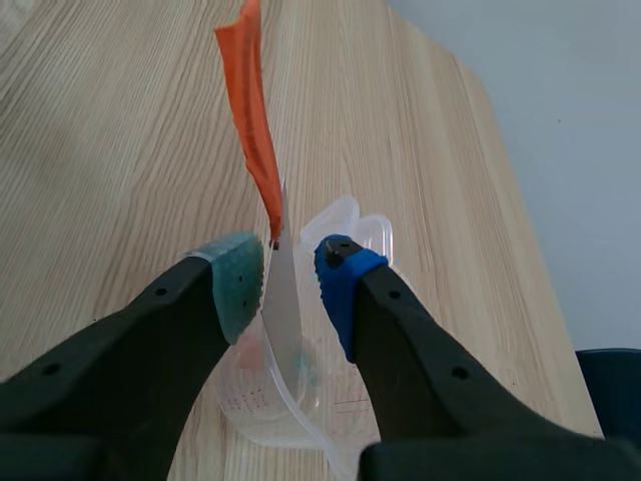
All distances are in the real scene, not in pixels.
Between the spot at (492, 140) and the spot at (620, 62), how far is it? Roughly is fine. ~23 centimeters
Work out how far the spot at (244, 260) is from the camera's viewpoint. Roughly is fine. ~12 centimeters
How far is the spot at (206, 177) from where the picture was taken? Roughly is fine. ~27 centimeters
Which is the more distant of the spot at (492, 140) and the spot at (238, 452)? the spot at (492, 140)
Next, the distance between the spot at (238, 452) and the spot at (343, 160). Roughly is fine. ~25 centimeters
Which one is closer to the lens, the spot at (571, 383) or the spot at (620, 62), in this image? the spot at (571, 383)
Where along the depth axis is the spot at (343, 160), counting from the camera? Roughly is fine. ~36 centimeters
